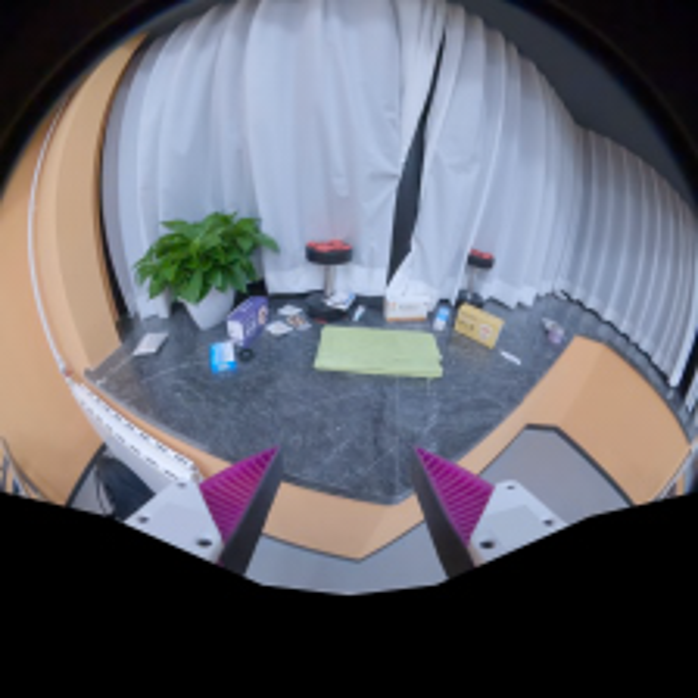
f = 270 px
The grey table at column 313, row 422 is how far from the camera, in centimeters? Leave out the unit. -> 60.1
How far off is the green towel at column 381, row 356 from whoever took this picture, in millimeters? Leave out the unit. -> 795
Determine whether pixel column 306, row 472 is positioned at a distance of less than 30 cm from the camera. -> No.
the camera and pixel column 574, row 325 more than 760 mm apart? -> Yes.
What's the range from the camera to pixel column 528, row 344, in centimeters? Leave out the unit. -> 95.0
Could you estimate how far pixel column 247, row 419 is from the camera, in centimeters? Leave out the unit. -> 59.0
